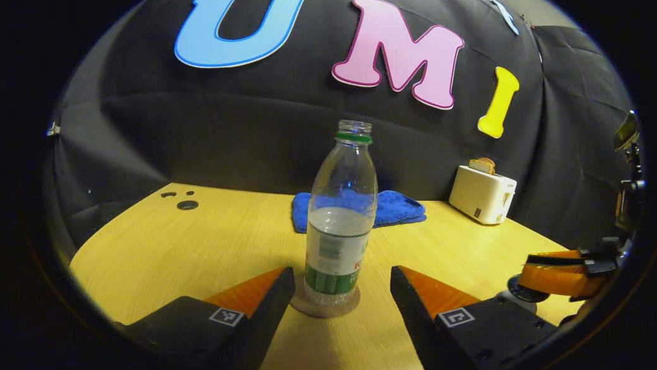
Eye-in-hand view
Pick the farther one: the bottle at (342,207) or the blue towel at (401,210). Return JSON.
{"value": "blue towel"}
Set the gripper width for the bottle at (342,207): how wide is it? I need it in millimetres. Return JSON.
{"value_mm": 60}
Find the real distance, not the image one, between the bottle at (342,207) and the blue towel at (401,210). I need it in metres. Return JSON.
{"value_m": 0.374}
